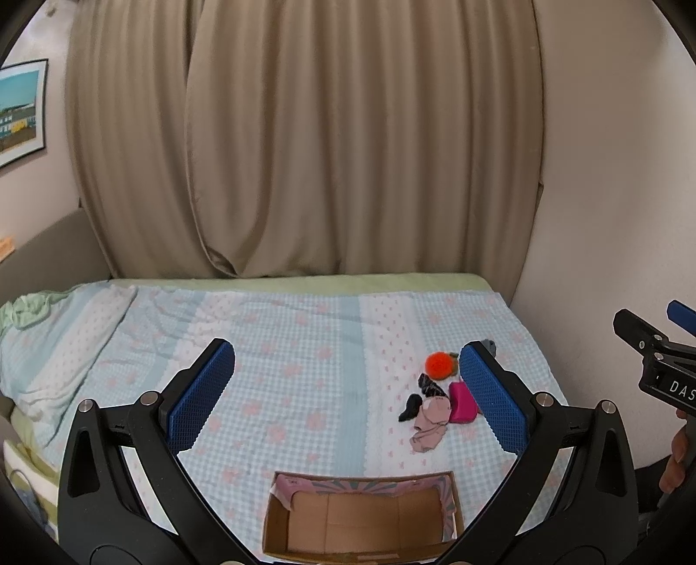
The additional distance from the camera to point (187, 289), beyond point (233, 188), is 0.171 m.
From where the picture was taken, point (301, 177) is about 0.760 m away.
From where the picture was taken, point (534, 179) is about 0.780 m away.
